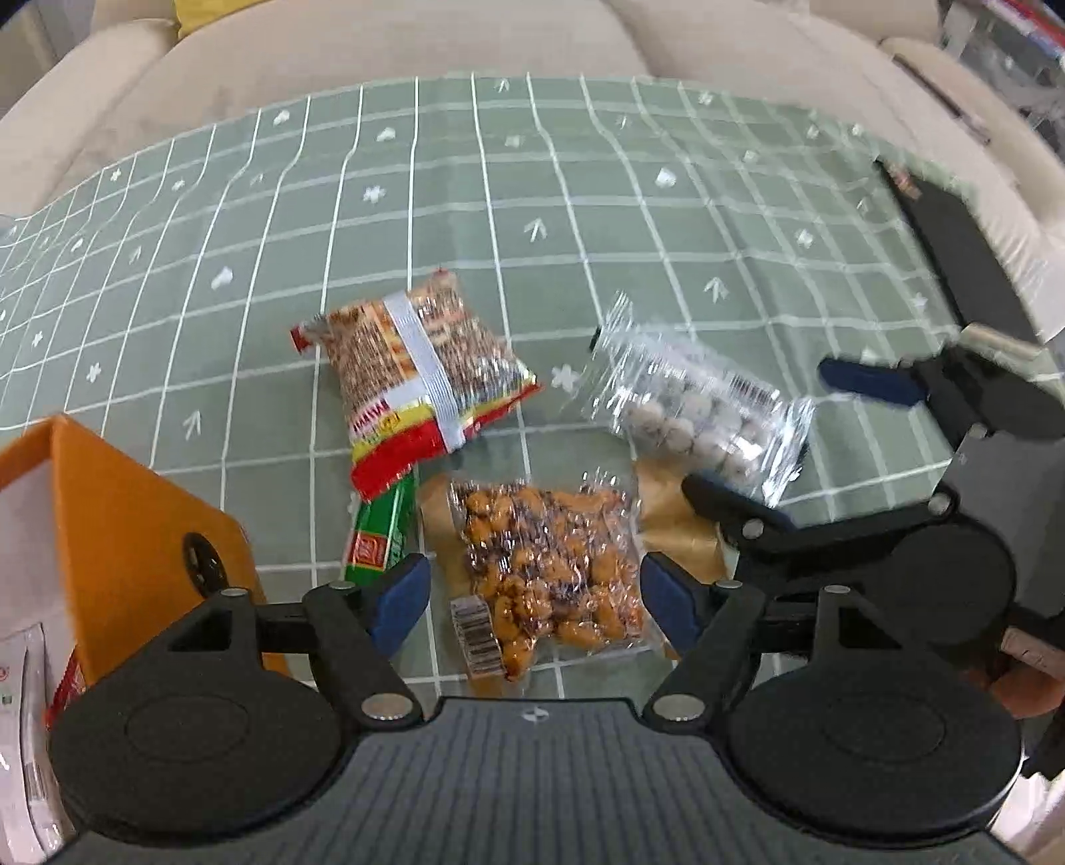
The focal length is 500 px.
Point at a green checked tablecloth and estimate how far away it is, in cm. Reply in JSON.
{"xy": [532, 220], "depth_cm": 26.6}
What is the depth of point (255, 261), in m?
0.247
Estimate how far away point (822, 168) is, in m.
0.323
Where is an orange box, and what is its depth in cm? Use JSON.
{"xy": [120, 532], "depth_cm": 9.7}
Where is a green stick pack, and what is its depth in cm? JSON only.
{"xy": [379, 539], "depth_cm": 17.3}
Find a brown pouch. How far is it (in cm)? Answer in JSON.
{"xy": [673, 525], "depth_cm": 19.4}
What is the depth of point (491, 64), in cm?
34.8
